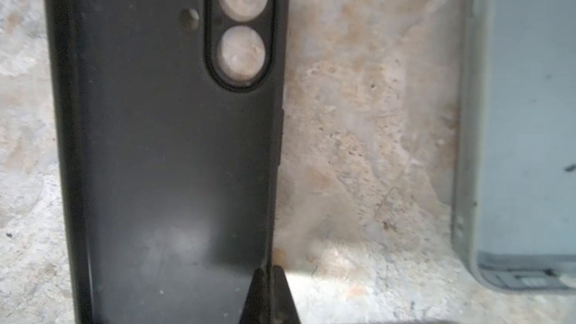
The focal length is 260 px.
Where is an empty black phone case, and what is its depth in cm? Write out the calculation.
Pixel: (167, 127)
Edges: (57, 137), (282, 127)
Span in pixels = √((282 - 57)² + (137 - 127)²) = 225 px
Actual span ≈ 8.6 cm
Distance from the camera = focal length × actual span / span in pixels = 260 × 8.6 / 225 = 9.9 cm
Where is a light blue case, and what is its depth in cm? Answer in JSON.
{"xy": [563, 89], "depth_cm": 7.5}
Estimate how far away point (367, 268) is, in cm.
10.0
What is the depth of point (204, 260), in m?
0.106
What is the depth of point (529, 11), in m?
0.072
